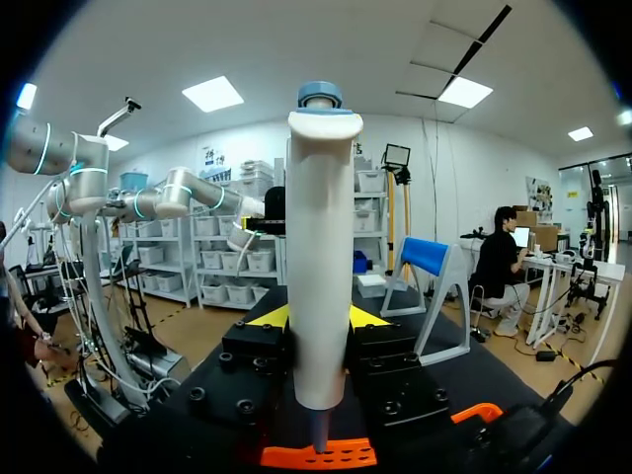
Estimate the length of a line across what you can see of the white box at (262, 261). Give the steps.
Real span ≈ 29.4 cm
Edge pixels: (248, 261), (274, 261)
Apparent span = 274 - 248 = 26 px
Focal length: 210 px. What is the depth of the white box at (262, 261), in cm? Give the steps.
Distance = focal length * real span / apparent span = 210 * 29.4 / 26 = 237.5 cm
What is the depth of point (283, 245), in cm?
219.9
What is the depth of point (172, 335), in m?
1.54
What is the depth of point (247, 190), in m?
2.24
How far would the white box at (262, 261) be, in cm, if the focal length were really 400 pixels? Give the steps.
Distance = focal length * real span / apparent span = 400 * 29.4 / 26 = 452.3 cm
